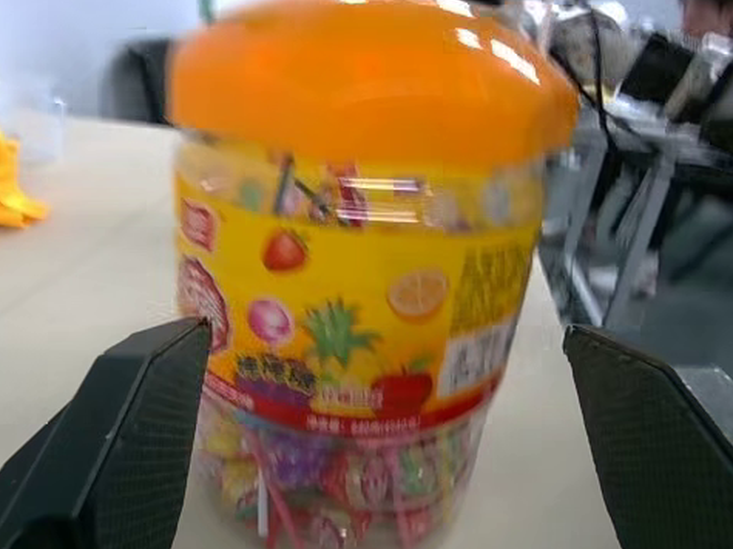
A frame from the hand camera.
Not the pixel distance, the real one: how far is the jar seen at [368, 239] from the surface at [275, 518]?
About 4.4 in

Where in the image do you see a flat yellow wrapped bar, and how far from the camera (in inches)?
No flat yellow wrapped bar in view

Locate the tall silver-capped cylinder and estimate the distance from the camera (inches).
Not visible

